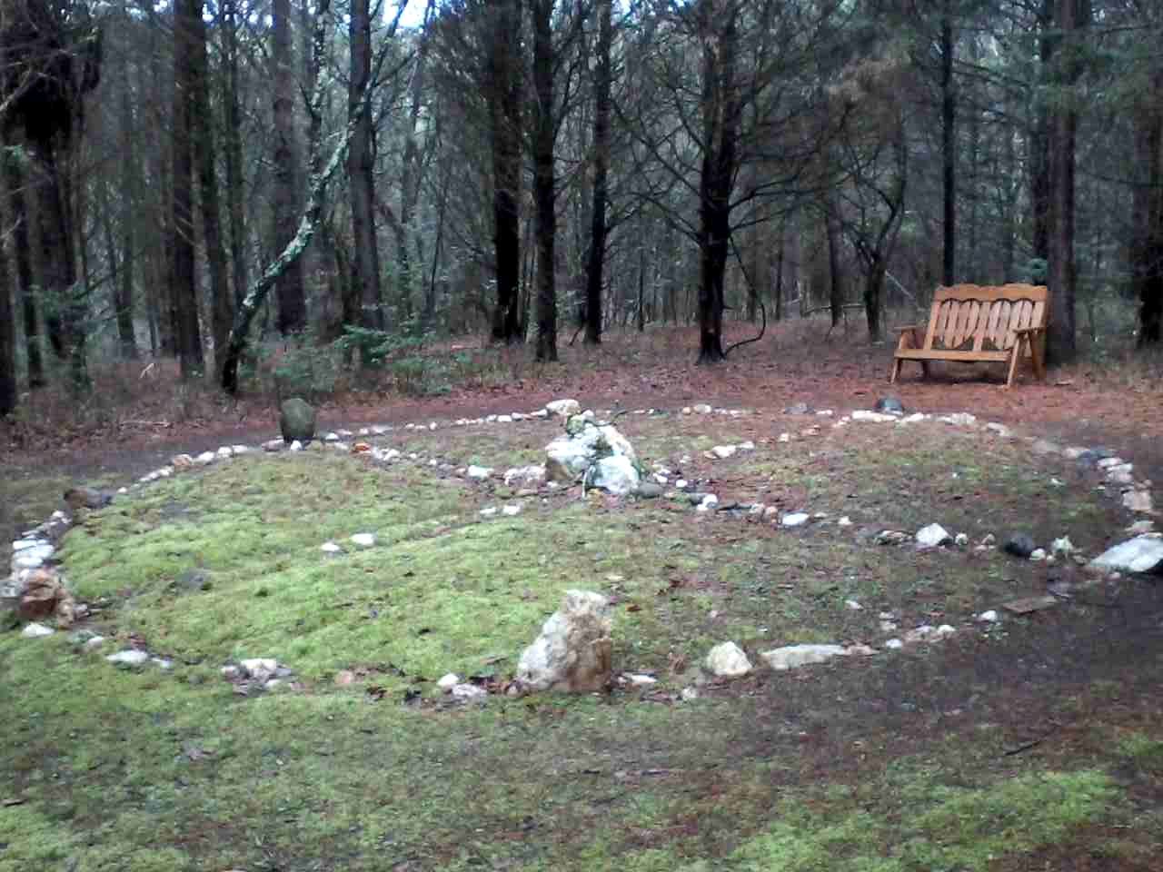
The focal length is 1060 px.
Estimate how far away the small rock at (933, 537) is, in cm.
537.9
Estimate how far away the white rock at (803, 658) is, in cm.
393.4
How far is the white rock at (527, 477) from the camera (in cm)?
702.3
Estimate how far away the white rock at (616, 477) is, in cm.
649.2
